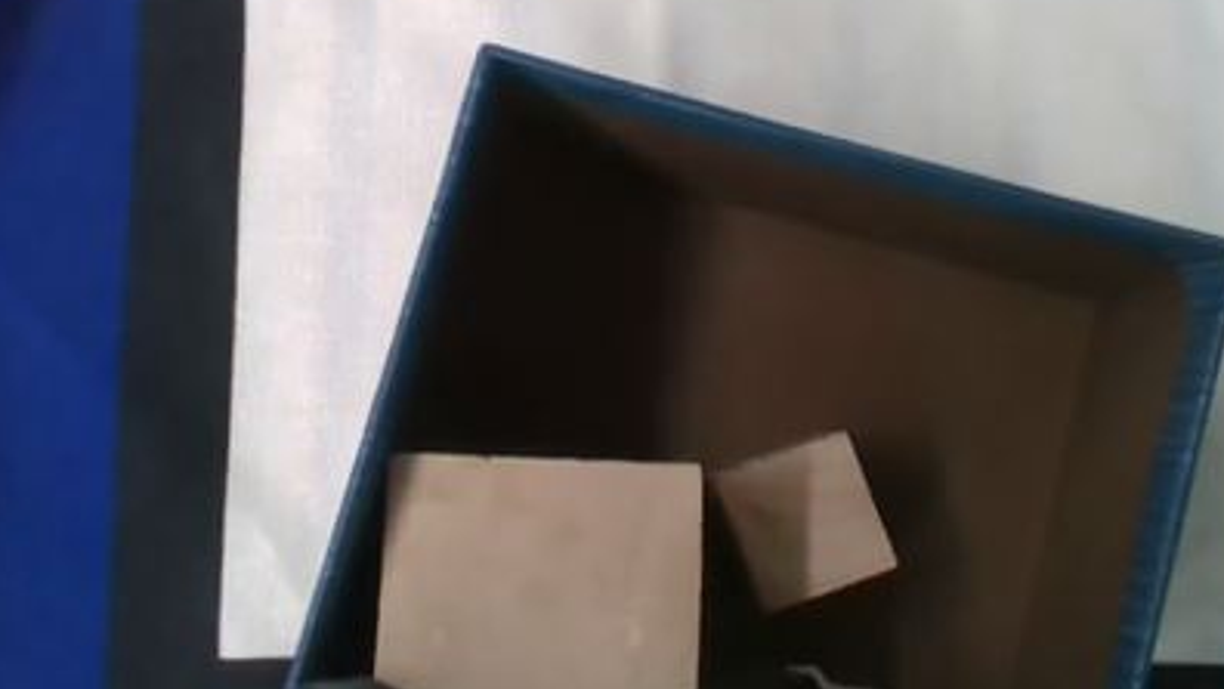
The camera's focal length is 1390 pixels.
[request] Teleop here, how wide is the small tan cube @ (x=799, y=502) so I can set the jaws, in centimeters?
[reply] Approximately 3.0 centimeters
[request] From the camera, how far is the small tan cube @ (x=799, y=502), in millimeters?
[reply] Approximately 293 millimeters
